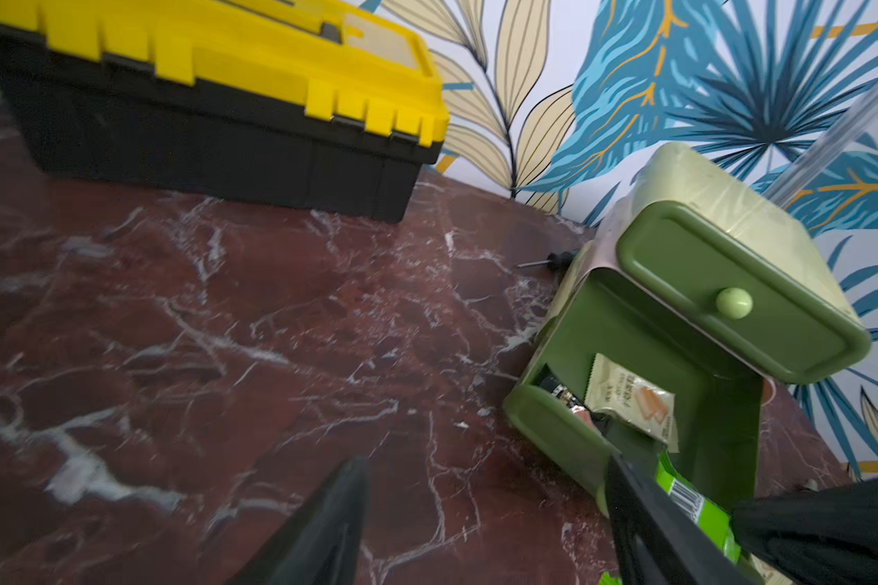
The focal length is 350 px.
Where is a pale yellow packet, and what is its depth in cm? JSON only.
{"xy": [623, 396], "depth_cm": 31.9}
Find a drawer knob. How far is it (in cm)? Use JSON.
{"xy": [733, 301], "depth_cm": 27.8}
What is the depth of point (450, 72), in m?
0.512
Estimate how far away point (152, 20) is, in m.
0.252
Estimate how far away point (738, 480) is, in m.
0.293
